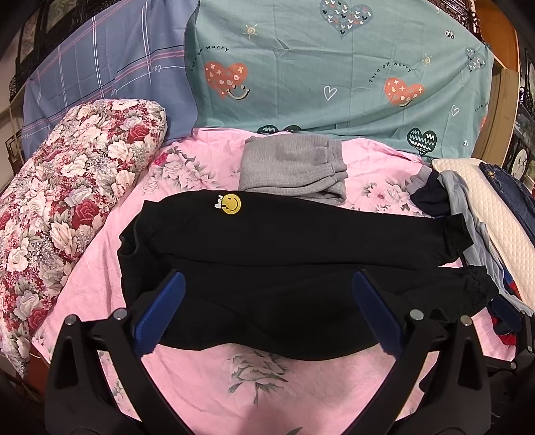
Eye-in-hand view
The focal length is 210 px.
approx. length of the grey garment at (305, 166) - 24cm
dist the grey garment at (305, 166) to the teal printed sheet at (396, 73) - 50cm
